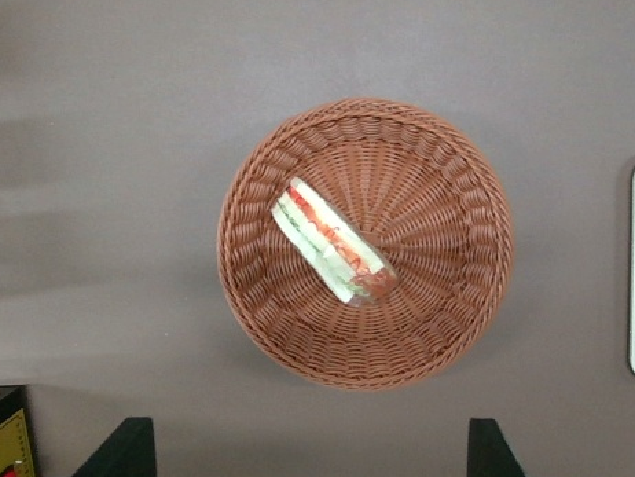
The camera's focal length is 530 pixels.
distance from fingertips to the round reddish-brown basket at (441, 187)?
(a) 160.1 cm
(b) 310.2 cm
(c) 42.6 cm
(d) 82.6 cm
c
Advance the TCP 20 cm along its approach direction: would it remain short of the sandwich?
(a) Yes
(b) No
a
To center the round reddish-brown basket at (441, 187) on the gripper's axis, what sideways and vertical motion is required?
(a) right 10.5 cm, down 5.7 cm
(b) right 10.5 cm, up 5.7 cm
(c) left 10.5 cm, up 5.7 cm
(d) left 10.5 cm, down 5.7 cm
b
